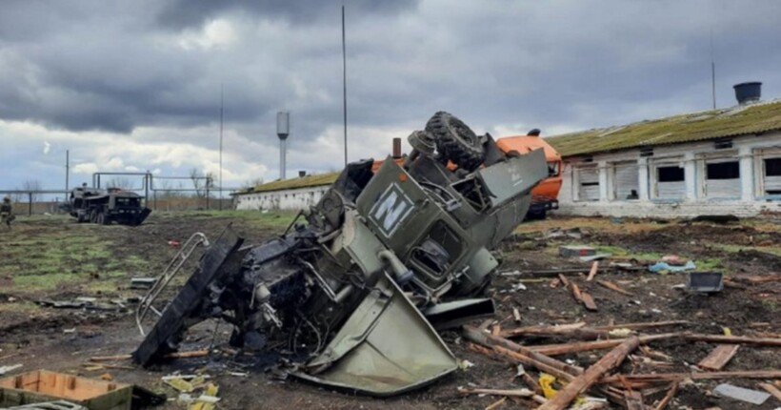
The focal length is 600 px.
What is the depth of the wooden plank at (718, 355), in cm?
552.3
